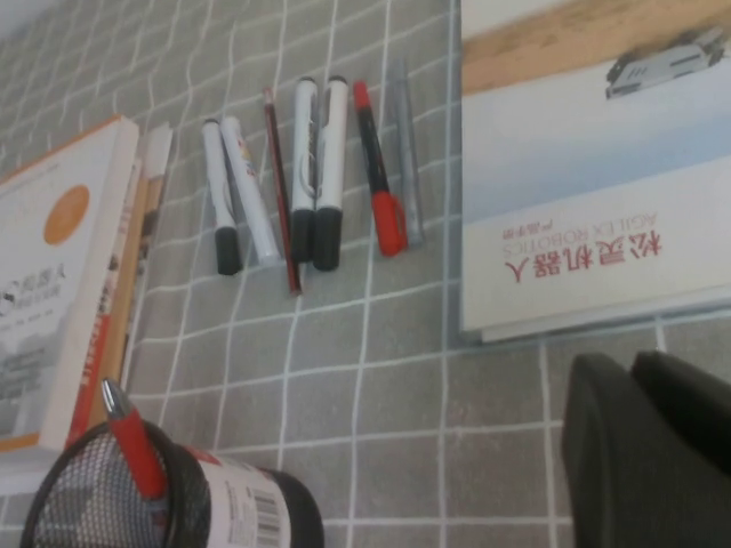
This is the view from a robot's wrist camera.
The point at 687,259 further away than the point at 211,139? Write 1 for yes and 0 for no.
0
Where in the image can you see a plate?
not visible
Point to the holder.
159,504
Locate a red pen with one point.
135,438
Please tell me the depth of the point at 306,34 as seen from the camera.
520 millimeters
